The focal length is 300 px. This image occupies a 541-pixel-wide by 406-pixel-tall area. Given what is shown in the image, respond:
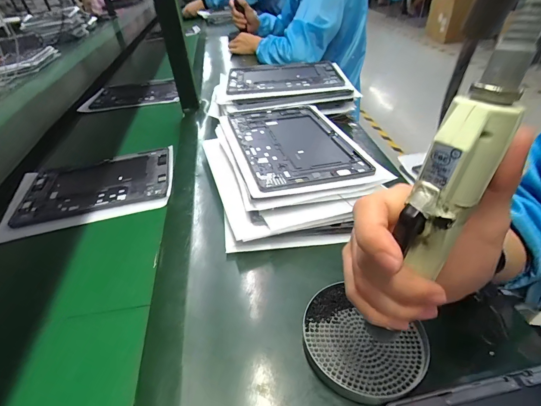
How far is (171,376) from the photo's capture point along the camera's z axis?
272mm

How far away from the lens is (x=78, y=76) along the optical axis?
5.791 ft

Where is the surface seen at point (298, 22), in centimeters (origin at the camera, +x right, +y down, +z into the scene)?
(7.7, -51.3, 88.8)

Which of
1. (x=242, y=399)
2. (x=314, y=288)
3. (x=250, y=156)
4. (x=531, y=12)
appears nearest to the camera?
(x=531, y=12)

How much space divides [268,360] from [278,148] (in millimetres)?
310

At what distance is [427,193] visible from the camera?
0.163 meters

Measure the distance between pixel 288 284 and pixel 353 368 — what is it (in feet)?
0.366

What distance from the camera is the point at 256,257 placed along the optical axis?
0.390 metres

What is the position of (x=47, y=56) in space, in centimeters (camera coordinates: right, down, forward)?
(-87.4, -57.3, 117.0)

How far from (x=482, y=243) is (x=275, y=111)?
471mm

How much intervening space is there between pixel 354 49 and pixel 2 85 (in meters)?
1.282

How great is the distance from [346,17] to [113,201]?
0.865m

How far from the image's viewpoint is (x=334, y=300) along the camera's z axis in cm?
32.8

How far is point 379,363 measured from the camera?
0.282 meters

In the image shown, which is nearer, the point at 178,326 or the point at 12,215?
the point at 178,326

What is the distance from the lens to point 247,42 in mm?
1100

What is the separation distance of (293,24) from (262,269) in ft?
2.650

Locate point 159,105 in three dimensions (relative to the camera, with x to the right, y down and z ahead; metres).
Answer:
(-0.304, -0.265, 0.826)

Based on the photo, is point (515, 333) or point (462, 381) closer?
point (462, 381)

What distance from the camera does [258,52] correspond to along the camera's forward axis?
1.005 m

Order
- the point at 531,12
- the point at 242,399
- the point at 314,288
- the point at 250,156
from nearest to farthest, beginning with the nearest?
the point at 531,12, the point at 242,399, the point at 314,288, the point at 250,156

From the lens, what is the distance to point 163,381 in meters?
0.269

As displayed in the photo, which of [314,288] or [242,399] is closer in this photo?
[242,399]
